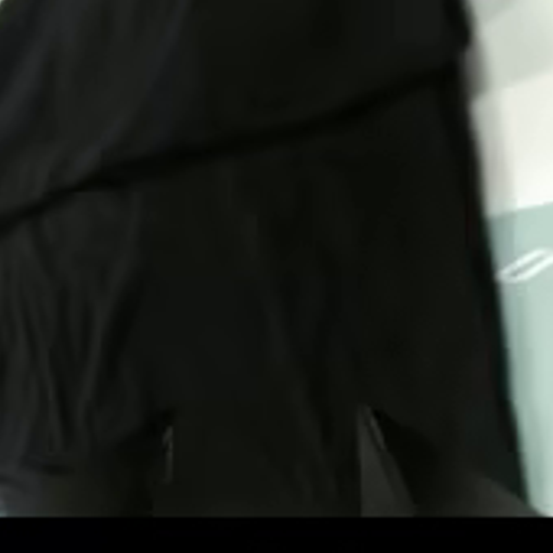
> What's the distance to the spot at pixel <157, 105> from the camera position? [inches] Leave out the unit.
14.8
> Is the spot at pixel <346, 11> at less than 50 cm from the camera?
Yes.
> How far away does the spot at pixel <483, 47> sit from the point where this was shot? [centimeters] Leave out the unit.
24.9
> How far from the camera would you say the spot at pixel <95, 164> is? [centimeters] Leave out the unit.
42.4
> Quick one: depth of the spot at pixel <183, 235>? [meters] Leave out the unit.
0.389
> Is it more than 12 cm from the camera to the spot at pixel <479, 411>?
Yes.
